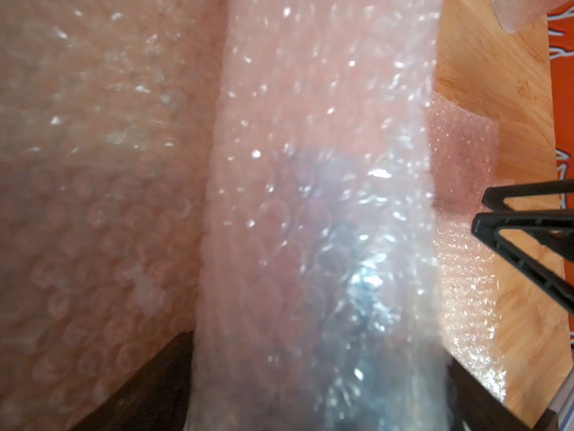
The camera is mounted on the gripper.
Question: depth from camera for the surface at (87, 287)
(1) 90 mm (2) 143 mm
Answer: (1)

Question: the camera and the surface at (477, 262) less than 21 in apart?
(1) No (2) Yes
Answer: (2)

